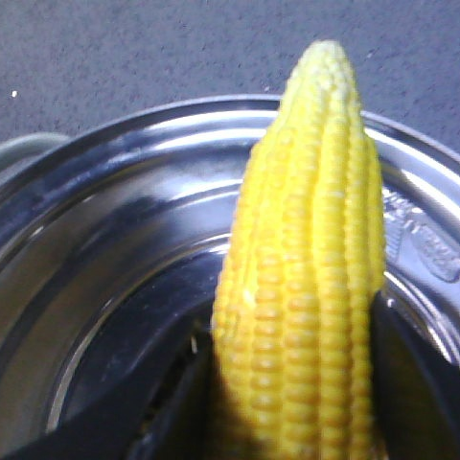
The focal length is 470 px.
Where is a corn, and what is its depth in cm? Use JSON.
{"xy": [300, 280], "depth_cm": 9.9}
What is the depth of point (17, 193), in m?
0.19
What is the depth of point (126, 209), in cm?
20.8
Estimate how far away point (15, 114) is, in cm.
40.5
